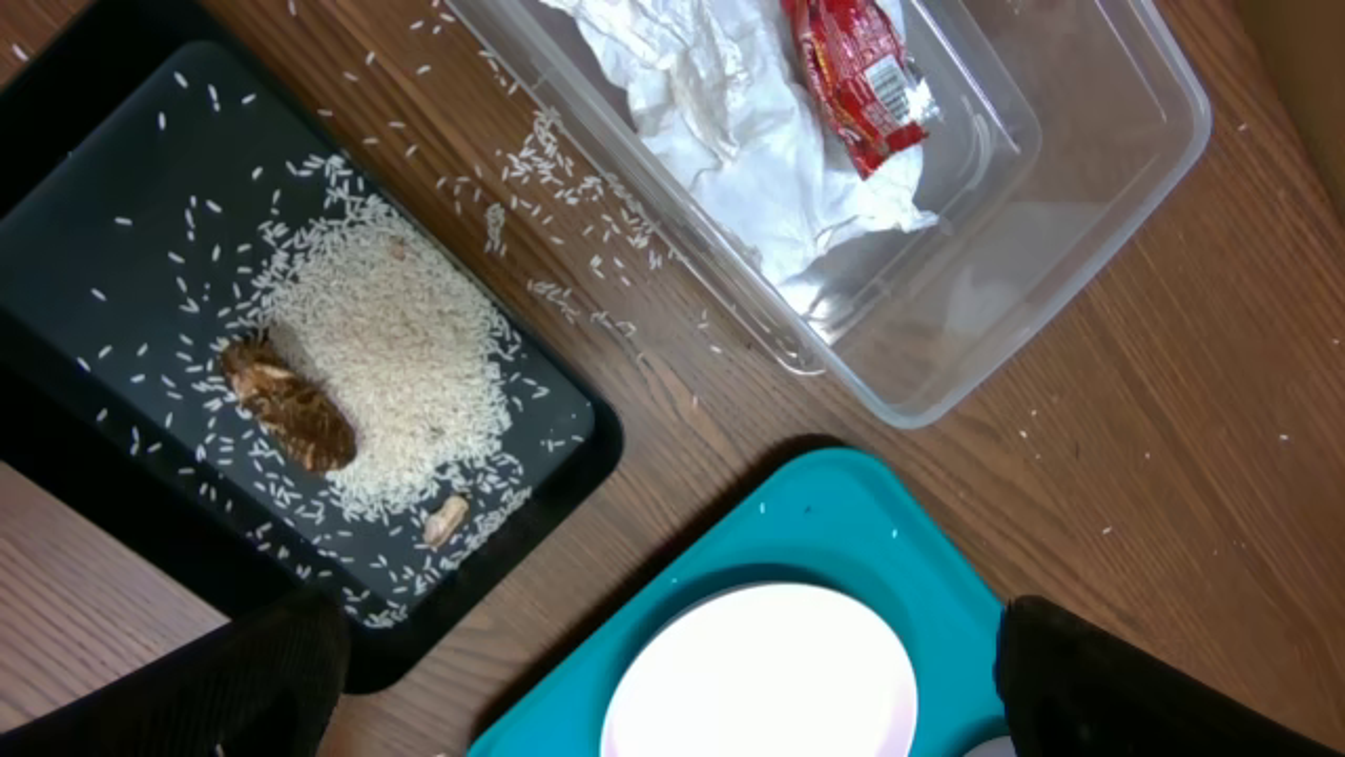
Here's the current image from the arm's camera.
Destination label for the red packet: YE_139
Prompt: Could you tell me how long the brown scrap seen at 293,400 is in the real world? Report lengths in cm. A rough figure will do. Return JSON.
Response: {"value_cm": 7}

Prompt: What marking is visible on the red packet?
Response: The red packet bears a white barcode panel with dark lines.

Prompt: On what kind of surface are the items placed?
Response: A brown wood-grain surface

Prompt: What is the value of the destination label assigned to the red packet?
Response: The destination label assigned to the red packet is YE_139.

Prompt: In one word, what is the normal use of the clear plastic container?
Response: Storage

